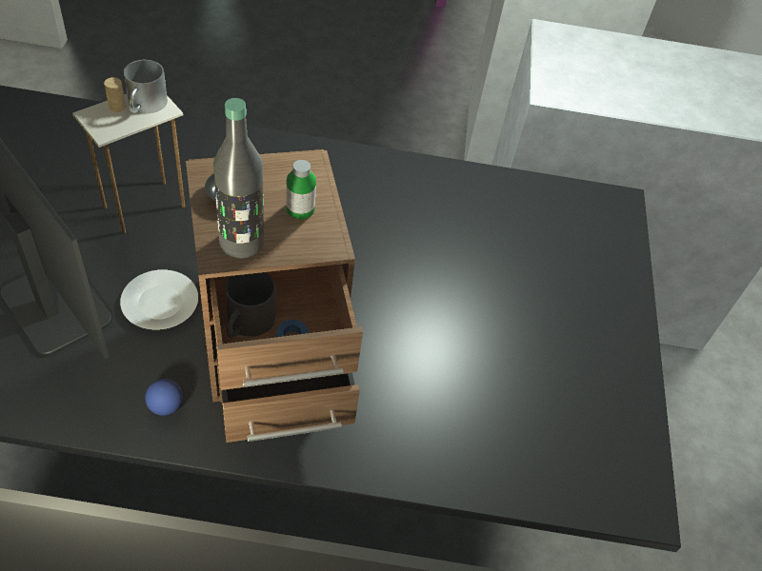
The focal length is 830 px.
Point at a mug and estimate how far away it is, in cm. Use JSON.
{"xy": [145, 92], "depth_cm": 175.5}
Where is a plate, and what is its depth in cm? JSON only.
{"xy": [159, 299], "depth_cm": 185.0}
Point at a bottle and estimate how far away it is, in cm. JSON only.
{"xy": [300, 190], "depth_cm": 143.3}
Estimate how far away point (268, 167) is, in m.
1.56
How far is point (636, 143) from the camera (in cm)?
224.8
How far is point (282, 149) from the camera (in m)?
2.20
